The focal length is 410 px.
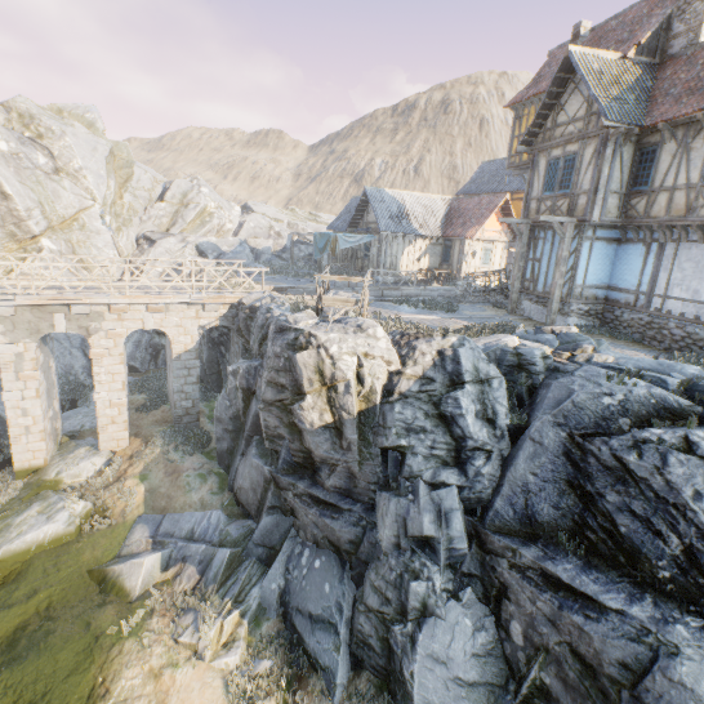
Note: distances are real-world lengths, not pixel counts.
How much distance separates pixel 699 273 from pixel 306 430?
42.1ft

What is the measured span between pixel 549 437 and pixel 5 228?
33.0 meters

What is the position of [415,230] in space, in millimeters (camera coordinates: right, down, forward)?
(4429, -8638, 29093)

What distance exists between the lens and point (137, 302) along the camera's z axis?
1600 cm

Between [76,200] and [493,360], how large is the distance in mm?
32110

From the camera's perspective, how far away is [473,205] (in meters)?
29.7

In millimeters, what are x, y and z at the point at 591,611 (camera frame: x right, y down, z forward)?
(4380, 4772, 8042)

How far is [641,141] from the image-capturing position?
14.2 meters

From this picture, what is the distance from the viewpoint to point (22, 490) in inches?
605

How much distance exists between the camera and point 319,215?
173ft

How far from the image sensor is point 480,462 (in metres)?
10.2

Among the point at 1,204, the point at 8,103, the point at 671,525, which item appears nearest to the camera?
the point at 671,525

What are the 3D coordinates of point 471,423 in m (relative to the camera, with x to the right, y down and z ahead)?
(2.89, 1.73, 10.35)

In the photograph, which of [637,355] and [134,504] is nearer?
[637,355]

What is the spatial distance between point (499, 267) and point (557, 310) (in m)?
15.4

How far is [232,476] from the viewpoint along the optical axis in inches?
596

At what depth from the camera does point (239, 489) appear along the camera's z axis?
562 inches

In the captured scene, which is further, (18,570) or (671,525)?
(18,570)

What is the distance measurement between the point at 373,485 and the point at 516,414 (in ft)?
13.4

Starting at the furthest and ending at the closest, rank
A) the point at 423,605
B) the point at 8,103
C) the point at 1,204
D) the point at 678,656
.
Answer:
the point at 8,103
the point at 1,204
the point at 423,605
the point at 678,656

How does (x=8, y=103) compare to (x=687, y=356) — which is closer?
(x=687, y=356)

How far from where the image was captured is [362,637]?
10195 mm

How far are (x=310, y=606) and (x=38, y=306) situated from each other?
14027 mm
